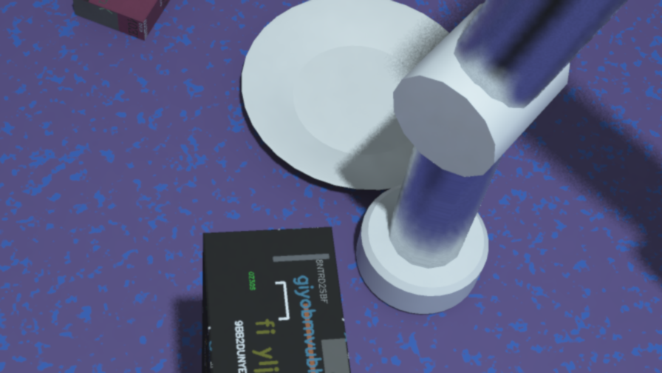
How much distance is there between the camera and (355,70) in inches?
31.55

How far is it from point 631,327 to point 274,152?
27.0cm

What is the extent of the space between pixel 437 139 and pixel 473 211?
0.304ft

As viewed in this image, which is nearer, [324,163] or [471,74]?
[471,74]

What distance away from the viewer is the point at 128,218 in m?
0.720

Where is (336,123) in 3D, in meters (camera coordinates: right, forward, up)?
(0.004, 0.774, 0.046)

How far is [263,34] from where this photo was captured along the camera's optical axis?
791mm

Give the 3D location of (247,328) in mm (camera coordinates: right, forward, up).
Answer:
(-37, 470, -62)

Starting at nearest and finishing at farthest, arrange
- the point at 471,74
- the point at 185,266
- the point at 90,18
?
the point at 471,74 → the point at 185,266 → the point at 90,18

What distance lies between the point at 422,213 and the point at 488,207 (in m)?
0.133

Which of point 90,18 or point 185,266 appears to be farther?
point 90,18

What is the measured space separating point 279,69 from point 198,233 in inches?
5.71

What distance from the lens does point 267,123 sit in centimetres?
75.4

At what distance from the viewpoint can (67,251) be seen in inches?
27.64

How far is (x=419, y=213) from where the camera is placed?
0.637m

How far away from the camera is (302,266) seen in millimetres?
489

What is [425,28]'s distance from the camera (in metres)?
0.814

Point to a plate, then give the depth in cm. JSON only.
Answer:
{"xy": [337, 87], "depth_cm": 79.1}
